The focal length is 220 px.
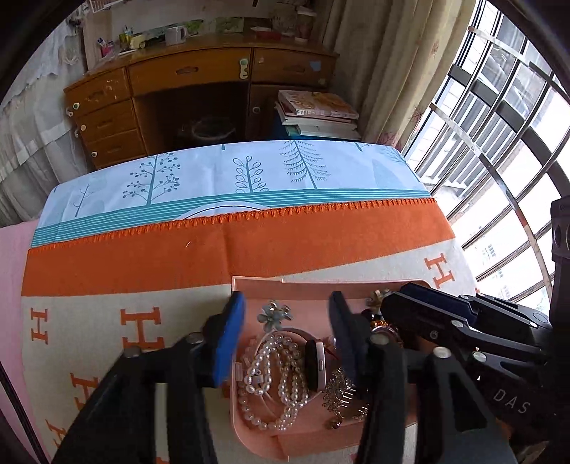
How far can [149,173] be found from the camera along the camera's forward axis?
0.25 metres

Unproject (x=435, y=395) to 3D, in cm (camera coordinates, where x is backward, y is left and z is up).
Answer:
(-4.4, -4.9, -4.9)

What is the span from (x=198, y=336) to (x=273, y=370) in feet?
0.32

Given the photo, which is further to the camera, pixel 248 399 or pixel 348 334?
pixel 248 399

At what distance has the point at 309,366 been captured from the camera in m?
0.15

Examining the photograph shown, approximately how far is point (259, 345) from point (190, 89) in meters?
1.10

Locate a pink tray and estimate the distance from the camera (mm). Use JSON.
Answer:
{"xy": [249, 285], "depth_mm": 156}

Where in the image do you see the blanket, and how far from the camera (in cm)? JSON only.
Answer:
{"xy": [142, 257], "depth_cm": 19.1}

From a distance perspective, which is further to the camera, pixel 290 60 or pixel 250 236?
pixel 290 60

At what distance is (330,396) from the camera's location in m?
0.14

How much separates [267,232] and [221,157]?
0.450 feet

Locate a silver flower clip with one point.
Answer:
[274, 314]

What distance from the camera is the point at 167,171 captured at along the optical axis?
255 millimetres

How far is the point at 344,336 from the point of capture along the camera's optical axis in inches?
3.36

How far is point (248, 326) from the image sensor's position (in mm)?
173

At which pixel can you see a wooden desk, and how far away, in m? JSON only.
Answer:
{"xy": [200, 82], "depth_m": 0.638}

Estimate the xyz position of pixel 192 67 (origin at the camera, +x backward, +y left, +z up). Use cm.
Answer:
(-57.1, 33.9, 65.2)

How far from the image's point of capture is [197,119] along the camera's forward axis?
1.00m

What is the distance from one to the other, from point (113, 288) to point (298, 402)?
0.20 metres

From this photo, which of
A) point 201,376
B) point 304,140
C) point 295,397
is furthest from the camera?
point 304,140

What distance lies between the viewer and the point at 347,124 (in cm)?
65.6

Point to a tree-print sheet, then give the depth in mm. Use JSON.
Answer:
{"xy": [232, 171], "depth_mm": 266}
